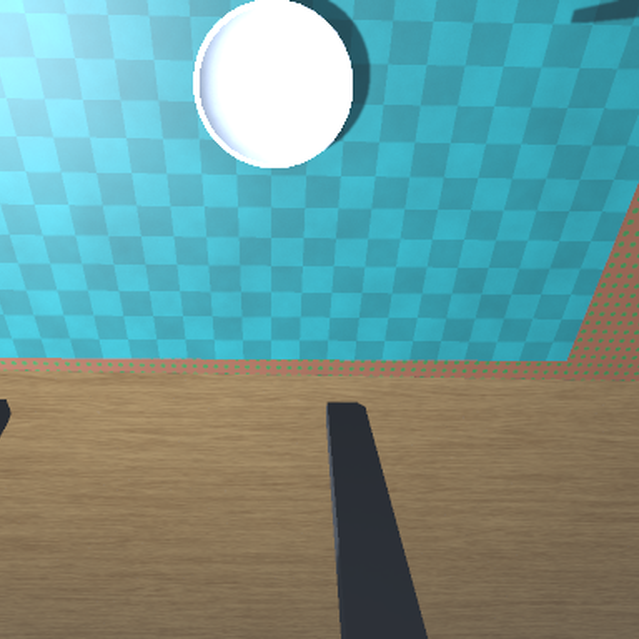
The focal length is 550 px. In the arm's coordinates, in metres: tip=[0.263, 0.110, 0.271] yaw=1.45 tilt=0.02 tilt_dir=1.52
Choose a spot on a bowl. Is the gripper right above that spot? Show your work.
Bowl: at (273, 84)
Going straight down, the gripper lands at: (244, 77)
Offset right in the image: about 0.018 m
Offset up in the image: about -0.004 m
Image right, in the arm's axes = (cos(yaw), sin(yaw)) = (cos(1.45), sin(1.45)) = (0.121, 0.993)
Image up, in the arm's axes = (-sin(yaw), cos(yaw)) = (-0.993, 0.121)
Move = offset right * image right + offset up * image up = 0.018 * (0.121, 0.993) + (-0.004) * (-0.993, 0.121) = (0.006, 0.017) m
Goal = tip + move = (0.263, 0.110) + (0.006, 0.017) = (0.269, 0.127) m
Length of the move = sqrt(0.006^2 + 0.017^2) = 0.018 m
Lined up (within 0.02 m)? 0.018 < 0.02, so yes
